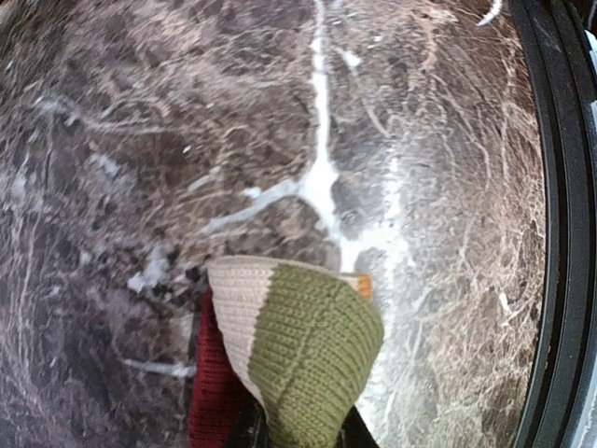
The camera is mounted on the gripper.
If you measured straight from the surface at (483, 297) to the surface at (188, 27) with a ruler, what would you get? (in centimetres) Digits only. 17.1
If you measured straight from the surface at (59, 245) to the surface at (210, 28) with a ruler, what would you get? (in centimetres) Digits only. 11.2
If you measured straight from the surface at (330, 338) to the surface at (116, 307) with a ruler, what would you get? (in centimetres) Digits only. 8.7
The surface at (330, 338) is how far from the camera? (in centimetres) Digits only. 5.9
i need the depth for the surface at (160, 166)
(in centimetres) Digits only. 11.2
